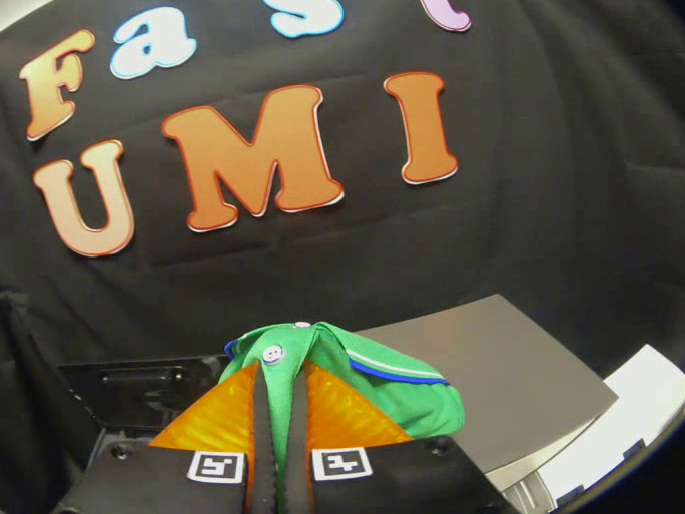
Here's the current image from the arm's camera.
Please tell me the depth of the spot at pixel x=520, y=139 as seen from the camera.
about 78.3 cm
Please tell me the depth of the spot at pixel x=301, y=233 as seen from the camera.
about 77.4 cm
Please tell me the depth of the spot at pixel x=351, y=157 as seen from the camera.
about 72.6 cm
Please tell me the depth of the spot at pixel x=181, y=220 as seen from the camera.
about 70.9 cm
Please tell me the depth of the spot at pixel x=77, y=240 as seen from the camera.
about 67.0 cm
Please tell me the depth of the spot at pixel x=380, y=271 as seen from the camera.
about 84.5 cm
